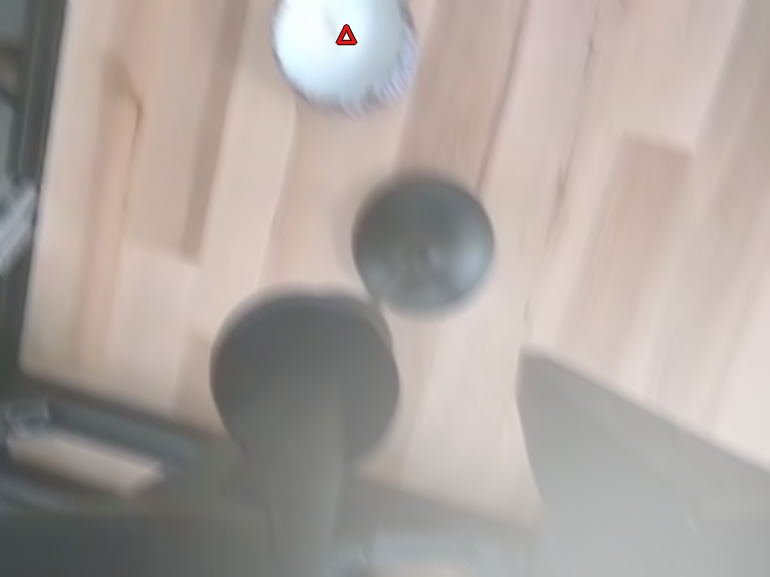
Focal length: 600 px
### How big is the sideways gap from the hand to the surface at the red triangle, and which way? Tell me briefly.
My estimate is 1.1 inches to the left.

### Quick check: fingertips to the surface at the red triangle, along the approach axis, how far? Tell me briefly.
7.1 inches in the pointing direction.

